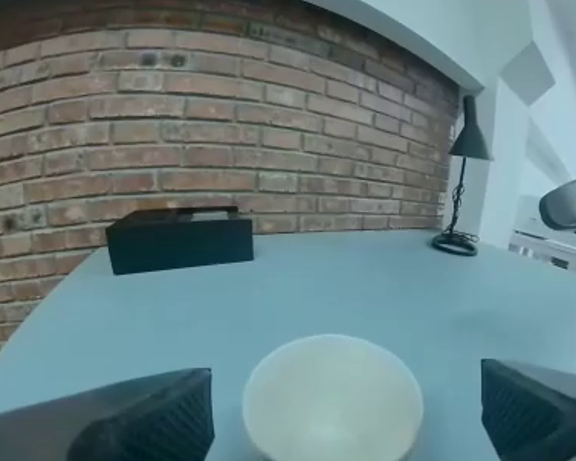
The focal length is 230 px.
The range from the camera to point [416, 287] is 0.334m.
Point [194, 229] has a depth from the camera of 0.406m.
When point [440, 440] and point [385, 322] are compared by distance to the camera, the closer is point [440, 440].
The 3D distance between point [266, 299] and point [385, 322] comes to 0.159m.
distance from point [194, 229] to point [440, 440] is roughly 0.428m
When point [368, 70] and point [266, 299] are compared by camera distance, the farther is point [368, 70].
